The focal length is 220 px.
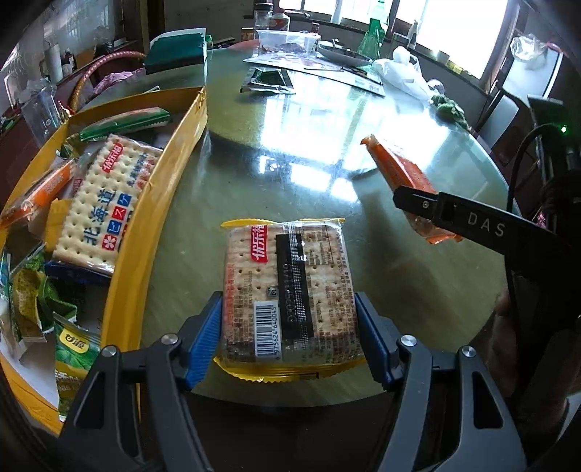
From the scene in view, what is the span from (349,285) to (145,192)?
124 mm

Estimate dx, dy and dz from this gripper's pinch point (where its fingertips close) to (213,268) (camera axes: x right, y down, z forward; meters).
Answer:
(-0.058, -0.012, 0.036)

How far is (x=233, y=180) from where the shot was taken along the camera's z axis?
0.21 m

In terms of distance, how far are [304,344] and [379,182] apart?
21.2 centimetres

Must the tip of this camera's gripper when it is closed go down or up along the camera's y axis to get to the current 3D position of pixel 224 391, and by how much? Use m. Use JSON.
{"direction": "down", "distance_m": 0.068}

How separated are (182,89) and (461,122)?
24.67 inches

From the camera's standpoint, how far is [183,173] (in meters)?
0.21

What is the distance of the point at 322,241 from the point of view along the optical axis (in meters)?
0.12

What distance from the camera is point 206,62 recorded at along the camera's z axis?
1.263 ft

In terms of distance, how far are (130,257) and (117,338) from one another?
42 mm

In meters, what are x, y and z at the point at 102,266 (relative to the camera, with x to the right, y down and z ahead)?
(-0.105, 0.015, 0.094)

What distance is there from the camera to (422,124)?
0.34 metres

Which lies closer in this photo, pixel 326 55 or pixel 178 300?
pixel 178 300

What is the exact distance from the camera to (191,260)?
0.17 metres

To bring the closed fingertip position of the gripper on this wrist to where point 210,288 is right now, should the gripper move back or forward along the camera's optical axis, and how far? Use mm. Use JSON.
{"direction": "forward", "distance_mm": 27}

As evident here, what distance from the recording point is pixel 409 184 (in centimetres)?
15.9

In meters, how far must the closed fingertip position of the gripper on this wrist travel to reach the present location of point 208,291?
0.07

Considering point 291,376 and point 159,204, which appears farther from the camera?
point 159,204

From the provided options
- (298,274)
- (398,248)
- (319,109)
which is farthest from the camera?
(319,109)

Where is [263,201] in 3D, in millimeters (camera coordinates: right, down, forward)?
(-23, -35, 206)

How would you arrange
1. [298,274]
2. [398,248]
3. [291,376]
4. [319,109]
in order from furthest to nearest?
[319,109], [398,248], [298,274], [291,376]

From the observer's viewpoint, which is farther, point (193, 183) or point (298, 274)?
point (193, 183)

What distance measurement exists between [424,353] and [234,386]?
0.12 metres

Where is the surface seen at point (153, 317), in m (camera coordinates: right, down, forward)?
(-0.101, 0.059, 0.139)

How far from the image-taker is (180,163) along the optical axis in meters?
0.16

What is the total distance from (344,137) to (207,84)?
258 millimetres

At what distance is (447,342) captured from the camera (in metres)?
0.15
